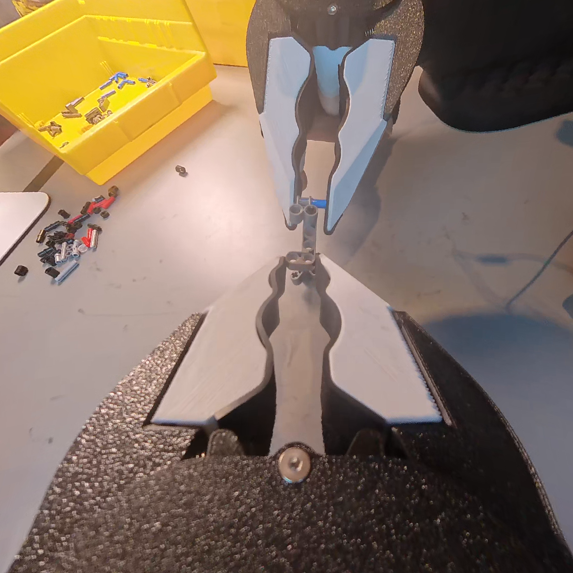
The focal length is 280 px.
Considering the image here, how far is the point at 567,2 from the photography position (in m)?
0.191

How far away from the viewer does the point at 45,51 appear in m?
0.439

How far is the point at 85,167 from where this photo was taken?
1.007ft

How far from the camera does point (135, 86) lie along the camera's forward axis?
1.523 ft

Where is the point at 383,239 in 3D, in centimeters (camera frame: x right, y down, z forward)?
(7.4, -3.5, 20.7)

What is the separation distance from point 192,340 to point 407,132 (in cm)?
27.9

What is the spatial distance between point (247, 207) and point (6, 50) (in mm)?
461

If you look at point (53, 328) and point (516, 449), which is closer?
point (516, 449)

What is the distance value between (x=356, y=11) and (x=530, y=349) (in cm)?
20.2

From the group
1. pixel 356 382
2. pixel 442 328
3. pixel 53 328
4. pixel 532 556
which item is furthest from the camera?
pixel 53 328

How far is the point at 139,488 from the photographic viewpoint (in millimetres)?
51

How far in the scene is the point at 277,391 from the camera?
171mm

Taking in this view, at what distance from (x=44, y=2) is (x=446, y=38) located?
580mm

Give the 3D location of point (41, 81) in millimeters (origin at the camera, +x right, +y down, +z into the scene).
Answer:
(-369, -311, 451)

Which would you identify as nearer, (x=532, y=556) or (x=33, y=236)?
(x=532, y=556)

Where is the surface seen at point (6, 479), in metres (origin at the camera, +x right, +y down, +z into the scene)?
(-0.176, 0.122, 0.188)

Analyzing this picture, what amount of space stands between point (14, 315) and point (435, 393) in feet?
1.124

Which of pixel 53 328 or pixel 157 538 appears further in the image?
pixel 53 328

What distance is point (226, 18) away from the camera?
0.362 meters

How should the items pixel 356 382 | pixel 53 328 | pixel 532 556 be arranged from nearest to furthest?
pixel 532 556
pixel 356 382
pixel 53 328

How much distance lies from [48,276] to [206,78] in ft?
0.932

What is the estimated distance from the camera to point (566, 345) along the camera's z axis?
142mm

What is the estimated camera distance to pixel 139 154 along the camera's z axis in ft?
1.154
